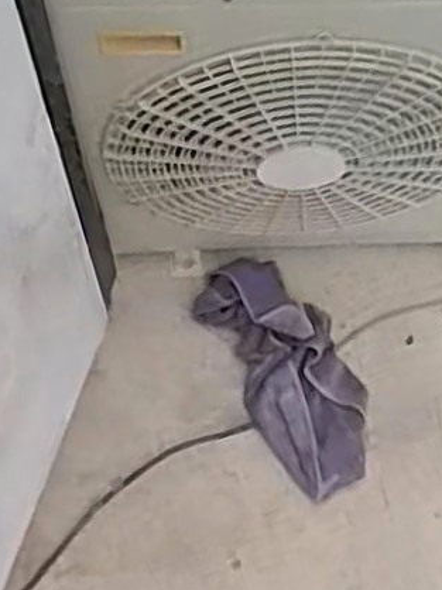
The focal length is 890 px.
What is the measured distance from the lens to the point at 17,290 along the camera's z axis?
2.988 feet

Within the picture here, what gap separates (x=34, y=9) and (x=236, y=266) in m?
0.640

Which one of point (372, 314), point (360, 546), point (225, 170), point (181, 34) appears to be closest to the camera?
point (181, 34)

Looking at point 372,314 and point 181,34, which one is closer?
point 181,34

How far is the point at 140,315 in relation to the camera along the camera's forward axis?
1.414 m

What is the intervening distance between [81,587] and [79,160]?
598mm

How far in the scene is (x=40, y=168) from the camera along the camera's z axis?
0.849m

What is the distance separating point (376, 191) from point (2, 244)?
585 mm

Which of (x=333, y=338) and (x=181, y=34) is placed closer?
(x=181, y=34)

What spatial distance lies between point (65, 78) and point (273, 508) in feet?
2.323

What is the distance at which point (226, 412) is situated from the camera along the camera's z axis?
1.377m

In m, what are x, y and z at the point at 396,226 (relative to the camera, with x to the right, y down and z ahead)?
(0.269, -0.106, 1.364)

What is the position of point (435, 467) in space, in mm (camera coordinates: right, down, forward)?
(321, 254, 1368)

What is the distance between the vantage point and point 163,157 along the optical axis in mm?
1098

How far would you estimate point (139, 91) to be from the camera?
0.973m

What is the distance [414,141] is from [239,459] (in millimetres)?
549

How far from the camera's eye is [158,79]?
0.955 meters

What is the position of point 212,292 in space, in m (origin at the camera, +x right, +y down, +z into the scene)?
(-0.013, -0.006, 1.410)

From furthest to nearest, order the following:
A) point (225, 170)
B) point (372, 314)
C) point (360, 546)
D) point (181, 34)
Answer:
1. point (372, 314)
2. point (360, 546)
3. point (225, 170)
4. point (181, 34)

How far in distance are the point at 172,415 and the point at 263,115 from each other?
1.769 feet

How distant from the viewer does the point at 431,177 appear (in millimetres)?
1197

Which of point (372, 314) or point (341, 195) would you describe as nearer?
point (341, 195)

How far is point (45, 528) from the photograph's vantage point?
4.300 ft
